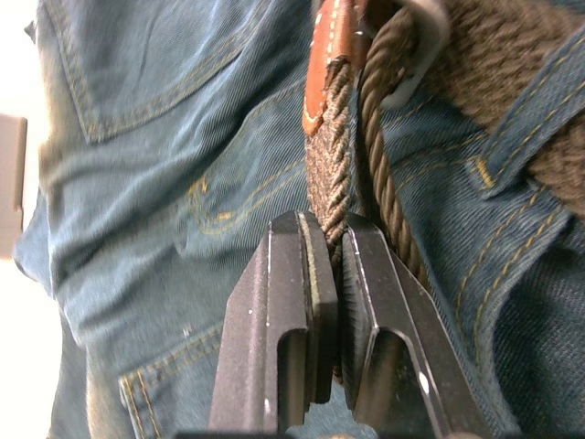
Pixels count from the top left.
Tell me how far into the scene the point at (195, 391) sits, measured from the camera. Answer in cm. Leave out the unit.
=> 17.1
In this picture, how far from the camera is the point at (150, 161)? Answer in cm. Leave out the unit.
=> 20.4
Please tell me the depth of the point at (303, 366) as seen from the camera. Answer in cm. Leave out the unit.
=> 6.1
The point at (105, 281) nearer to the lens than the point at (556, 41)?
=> No
